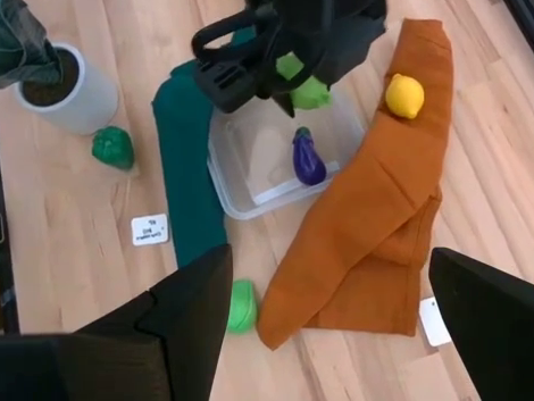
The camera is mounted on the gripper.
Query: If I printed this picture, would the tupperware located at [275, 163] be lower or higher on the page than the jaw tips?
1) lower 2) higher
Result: 2) higher
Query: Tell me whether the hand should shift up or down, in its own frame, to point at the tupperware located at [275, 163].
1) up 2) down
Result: 2) down
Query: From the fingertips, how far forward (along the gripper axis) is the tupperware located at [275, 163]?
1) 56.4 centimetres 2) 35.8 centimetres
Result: 2) 35.8 centimetres
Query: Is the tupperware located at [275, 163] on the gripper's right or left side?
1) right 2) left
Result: 2) left
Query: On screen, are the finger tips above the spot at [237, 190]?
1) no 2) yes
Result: 1) no
